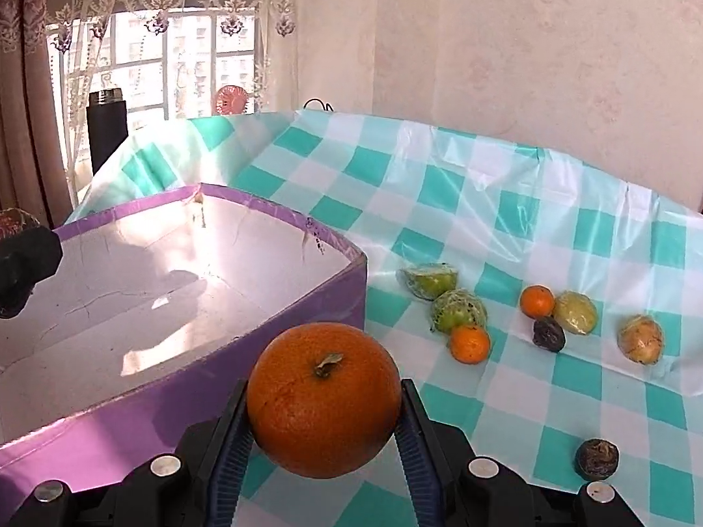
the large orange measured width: 4.0 cm.
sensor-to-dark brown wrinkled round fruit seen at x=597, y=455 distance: 23.3 cm.
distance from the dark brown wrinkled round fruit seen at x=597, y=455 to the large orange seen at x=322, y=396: 26.9 cm.
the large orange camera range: 9.4 cm.
